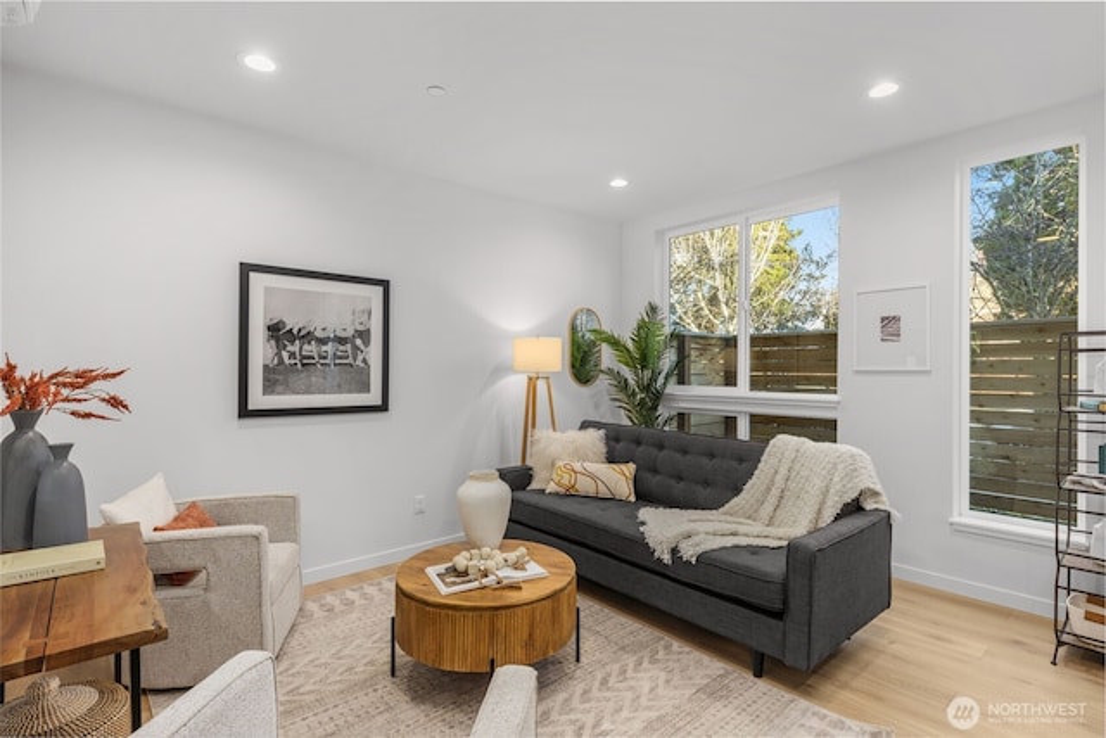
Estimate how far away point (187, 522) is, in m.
2.434
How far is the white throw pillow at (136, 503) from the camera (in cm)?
235.5
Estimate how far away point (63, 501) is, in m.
1.496
